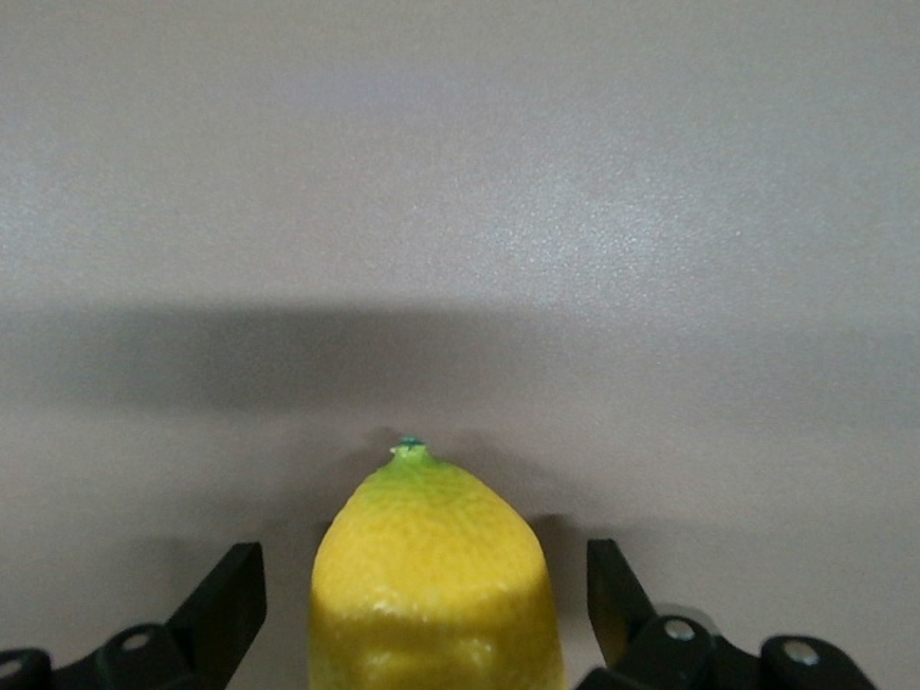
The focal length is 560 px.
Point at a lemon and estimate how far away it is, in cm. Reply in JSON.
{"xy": [433, 595], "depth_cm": 11.7}
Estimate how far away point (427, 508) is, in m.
0.132
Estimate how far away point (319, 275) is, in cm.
15.7
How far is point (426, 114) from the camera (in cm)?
15.3
